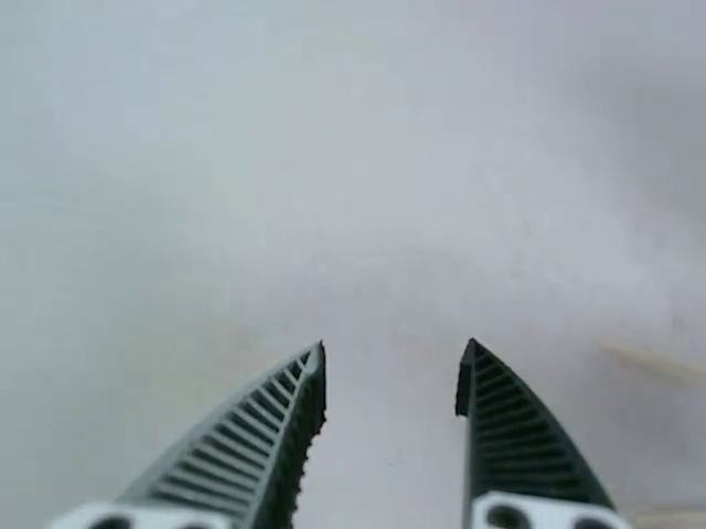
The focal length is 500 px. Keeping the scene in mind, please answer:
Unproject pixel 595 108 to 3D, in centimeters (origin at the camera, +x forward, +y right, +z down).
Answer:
(22.8, 11.5, -6.8)

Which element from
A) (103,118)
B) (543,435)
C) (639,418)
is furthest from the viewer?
(103,118)

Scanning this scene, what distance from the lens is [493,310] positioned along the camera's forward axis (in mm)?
206

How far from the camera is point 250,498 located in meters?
0.085

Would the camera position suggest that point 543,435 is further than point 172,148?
No

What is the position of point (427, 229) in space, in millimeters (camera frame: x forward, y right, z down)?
(218, 37, -12)

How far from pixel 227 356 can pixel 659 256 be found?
183 millimetres

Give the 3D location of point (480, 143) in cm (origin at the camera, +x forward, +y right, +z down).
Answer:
(22.7, 6.3, -5.2)

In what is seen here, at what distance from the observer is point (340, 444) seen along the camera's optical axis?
19.6cm

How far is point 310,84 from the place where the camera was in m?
0.242

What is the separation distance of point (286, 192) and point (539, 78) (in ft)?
0.423

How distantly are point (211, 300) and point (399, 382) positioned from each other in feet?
0.285

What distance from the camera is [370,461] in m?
0.194

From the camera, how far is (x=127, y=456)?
0.201 m

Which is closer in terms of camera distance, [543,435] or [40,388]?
[543,435]

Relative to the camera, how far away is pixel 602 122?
0.226m

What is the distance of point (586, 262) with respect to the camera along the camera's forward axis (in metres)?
0.209

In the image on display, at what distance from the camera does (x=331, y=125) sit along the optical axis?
23.5 centimetres

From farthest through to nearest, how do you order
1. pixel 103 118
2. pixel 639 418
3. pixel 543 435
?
1. pixel 103 118
2. pixel 639 418
3. pixel 543 435

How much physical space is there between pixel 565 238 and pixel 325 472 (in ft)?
0.448

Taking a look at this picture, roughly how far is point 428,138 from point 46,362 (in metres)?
0.193

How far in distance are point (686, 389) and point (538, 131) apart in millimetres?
121
